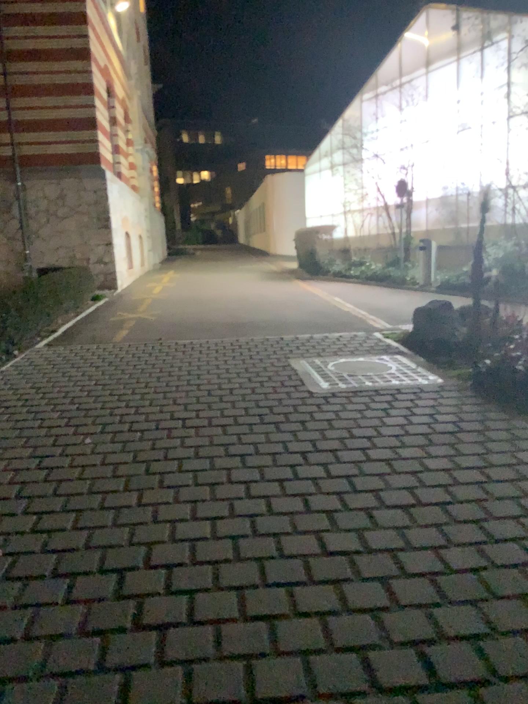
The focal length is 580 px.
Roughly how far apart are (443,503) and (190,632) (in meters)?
1.54

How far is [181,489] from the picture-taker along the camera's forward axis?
10.7 ft

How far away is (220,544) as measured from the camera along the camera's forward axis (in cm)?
268

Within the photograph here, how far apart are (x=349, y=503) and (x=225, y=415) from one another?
1.67m

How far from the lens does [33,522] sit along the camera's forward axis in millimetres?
2932

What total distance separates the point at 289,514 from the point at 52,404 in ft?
9.05

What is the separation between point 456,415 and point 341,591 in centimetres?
243

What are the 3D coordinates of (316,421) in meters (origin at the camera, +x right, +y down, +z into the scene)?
(0.40, 0.58, 4.35)

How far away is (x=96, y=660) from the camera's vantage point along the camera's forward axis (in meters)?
1.97

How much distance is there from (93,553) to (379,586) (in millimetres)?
1281

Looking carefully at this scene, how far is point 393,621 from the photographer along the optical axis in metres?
2.13

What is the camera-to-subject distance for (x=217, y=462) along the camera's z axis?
3.63 metres

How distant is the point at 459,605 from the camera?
222 centimetres

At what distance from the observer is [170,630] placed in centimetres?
211

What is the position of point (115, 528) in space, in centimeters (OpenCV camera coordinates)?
(-73, 91, 285)

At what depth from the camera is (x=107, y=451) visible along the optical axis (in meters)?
3.85

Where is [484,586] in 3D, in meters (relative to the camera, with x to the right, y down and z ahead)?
(0.90, 0.98, 2.34)
